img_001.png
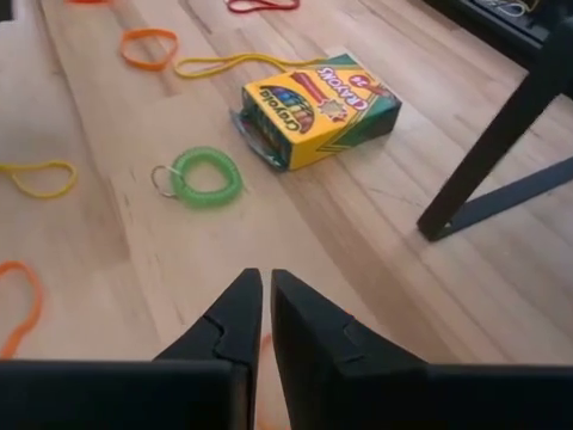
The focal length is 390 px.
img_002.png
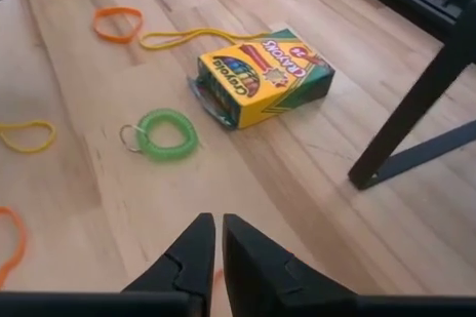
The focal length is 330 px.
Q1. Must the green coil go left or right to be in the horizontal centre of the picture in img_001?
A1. Right.

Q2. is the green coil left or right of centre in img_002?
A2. Left.

